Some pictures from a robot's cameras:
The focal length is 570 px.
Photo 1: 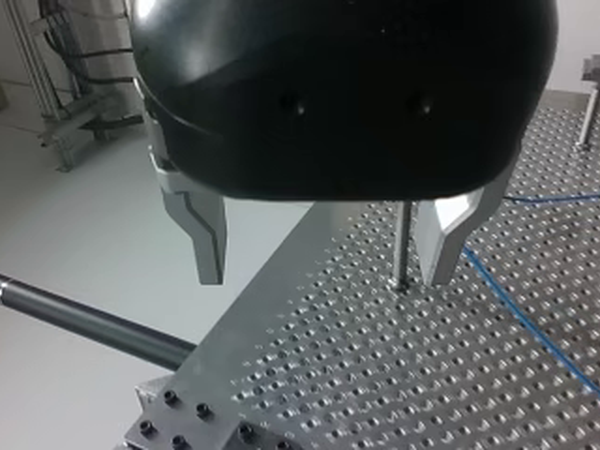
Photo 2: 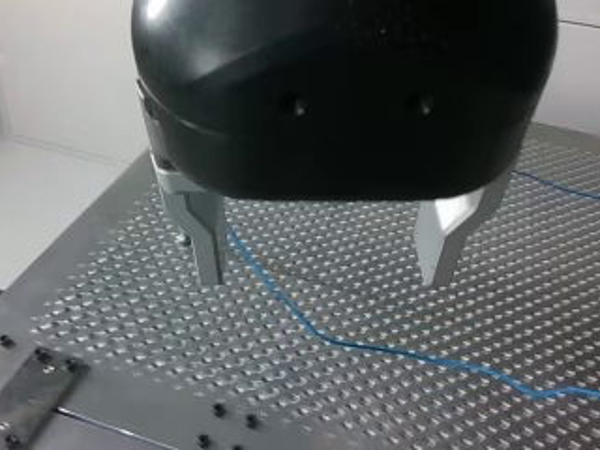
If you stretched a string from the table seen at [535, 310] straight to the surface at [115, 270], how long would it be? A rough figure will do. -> 0.45 m.
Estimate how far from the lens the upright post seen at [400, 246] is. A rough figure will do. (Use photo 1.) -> 0.50 m.
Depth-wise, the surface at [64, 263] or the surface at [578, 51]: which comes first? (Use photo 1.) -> The surface at [578, 51].
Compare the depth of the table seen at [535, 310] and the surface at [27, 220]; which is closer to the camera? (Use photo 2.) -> The table seen at [535, 310].
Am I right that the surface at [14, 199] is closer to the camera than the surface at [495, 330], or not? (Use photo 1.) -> No.
